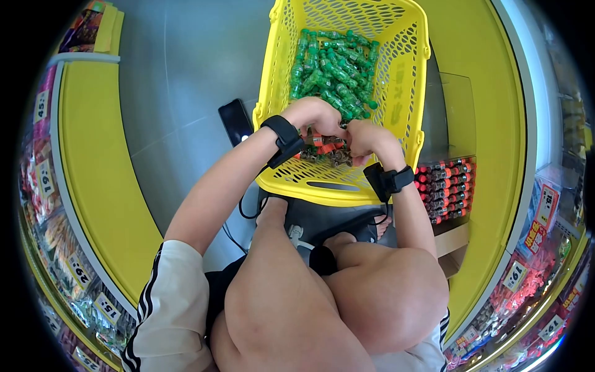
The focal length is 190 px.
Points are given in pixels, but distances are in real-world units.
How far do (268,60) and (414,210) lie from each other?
344 millimetres

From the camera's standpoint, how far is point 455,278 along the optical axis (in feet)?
1.837

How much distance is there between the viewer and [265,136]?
0.233m

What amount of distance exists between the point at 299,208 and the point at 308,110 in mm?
404

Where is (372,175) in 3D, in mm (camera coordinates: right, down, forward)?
(116, -33, 330)

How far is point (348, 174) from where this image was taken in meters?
0.439

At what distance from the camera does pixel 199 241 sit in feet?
0.688

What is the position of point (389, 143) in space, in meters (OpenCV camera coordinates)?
(0.124, -0.078, 0.267)

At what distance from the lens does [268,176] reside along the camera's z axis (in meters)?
0.359

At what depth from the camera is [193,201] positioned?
0.649 feet

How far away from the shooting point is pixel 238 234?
0.656 metres

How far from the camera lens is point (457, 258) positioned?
0.549m

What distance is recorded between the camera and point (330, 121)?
287 mm

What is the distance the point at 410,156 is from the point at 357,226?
13.35 inches

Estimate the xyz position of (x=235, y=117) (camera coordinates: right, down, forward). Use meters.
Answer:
(-0.207, -0.216, 0.487)
